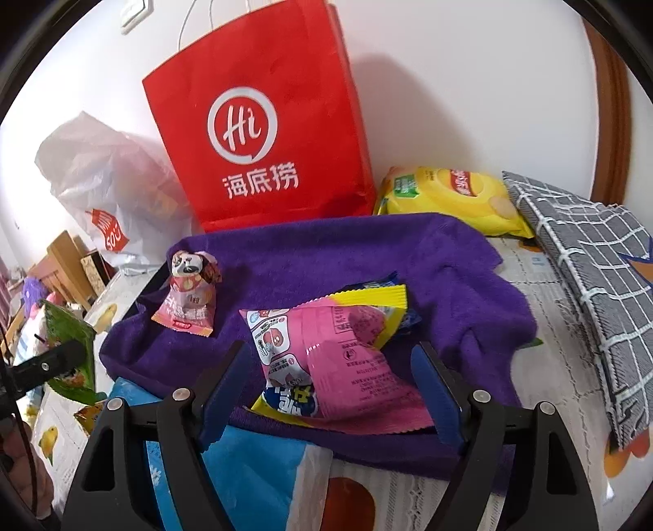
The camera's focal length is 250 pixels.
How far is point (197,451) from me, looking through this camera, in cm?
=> 4.9 cm
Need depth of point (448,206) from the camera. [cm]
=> 23.8 cm
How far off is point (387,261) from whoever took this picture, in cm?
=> 23.2 cm
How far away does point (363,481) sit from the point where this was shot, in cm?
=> 10.8 cm
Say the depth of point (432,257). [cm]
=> 19.3 cm
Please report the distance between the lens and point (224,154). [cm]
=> 22.9 cm
